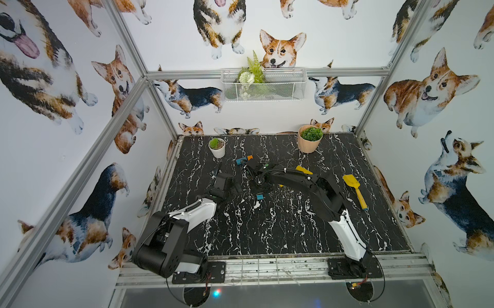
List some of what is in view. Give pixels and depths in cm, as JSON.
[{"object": "terracotta plant pot", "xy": [309, 137], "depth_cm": 107.6}, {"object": "small white plant pot", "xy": [217, 146], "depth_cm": 106.7}, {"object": "yellow toy shovel", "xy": [350, 179], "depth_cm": 100.5}, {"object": "aluminium front rail frame", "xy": [399, 269], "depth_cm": 76.7}]
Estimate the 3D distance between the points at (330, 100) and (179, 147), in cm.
95.5
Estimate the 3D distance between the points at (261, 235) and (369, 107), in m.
0.922
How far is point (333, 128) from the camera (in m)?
1.262
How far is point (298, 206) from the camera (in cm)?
93.3
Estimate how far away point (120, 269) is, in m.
0.757
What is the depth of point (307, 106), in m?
1.119
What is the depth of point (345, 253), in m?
0.674
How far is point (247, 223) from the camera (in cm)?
88.3
